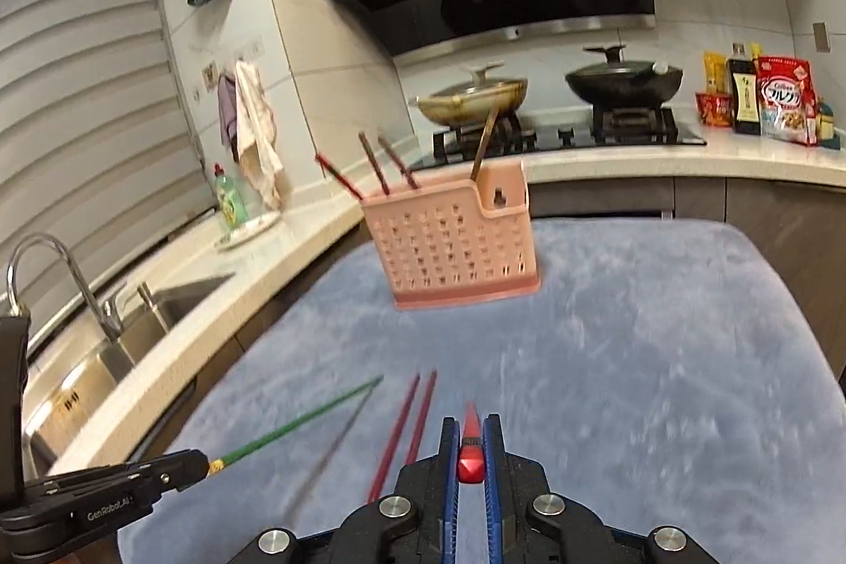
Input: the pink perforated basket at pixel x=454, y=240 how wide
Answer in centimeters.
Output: That'd be about 18.0 centimeters.
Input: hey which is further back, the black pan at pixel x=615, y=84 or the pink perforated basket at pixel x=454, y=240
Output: The black pan is further away.
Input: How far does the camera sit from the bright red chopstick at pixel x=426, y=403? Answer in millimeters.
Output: 348 millimeters from the camera.
